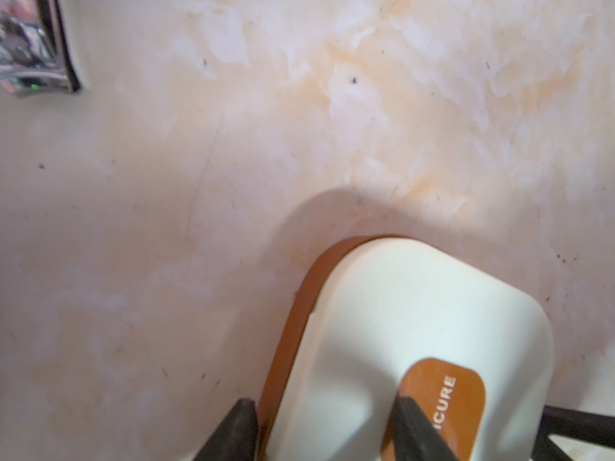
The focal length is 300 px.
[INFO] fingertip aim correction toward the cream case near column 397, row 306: 0.024 meters right and 0.031 meters up.
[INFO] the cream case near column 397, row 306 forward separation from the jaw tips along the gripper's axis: 0.013 meters.
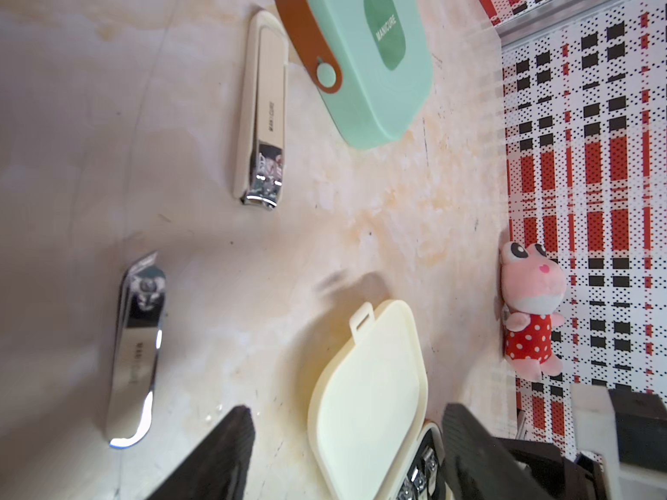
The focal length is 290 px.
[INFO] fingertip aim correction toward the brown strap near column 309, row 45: 0.019 meters left and 0.111 meters up.
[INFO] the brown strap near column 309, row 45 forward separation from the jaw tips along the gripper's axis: 0.117 meters.
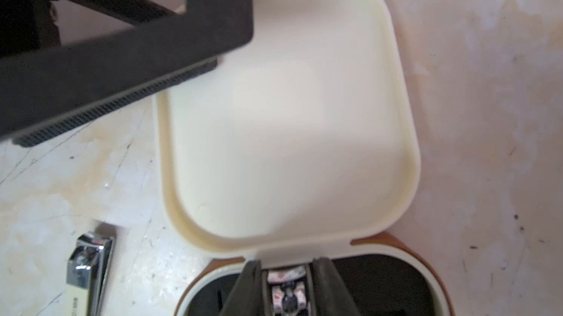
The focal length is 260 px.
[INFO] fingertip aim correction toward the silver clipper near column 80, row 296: 0.092 meters left and 0.022 meters down.
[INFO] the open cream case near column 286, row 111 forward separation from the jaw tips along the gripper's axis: 0.050 meters.
